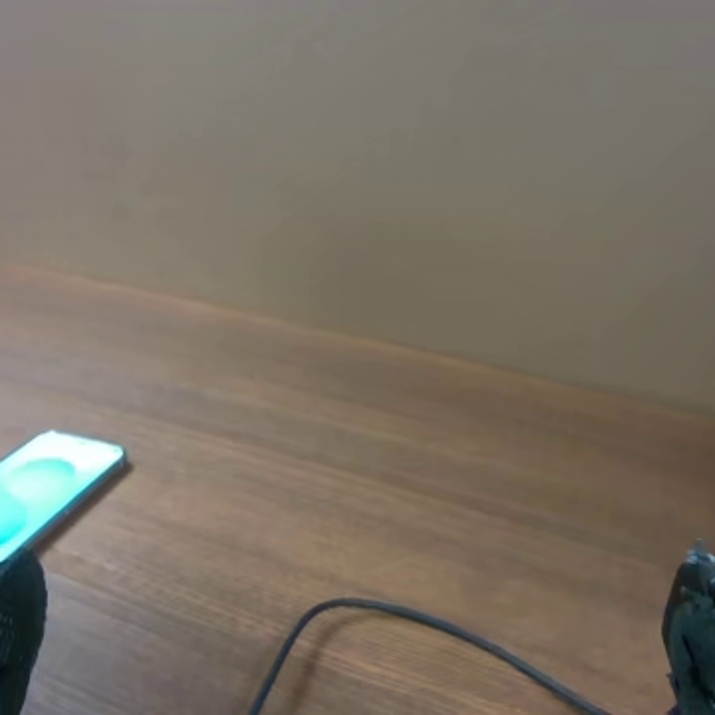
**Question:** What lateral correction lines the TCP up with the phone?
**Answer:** left by 8.1 inches

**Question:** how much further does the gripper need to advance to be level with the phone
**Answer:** approximately 8.9 inches

